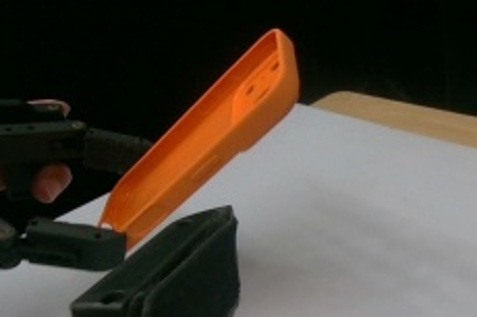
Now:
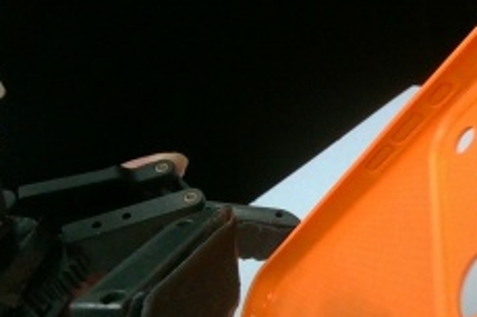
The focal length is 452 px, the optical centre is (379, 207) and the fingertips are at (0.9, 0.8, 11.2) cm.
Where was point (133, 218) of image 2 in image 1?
[35, 130]
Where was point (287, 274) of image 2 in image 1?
[145, 177]
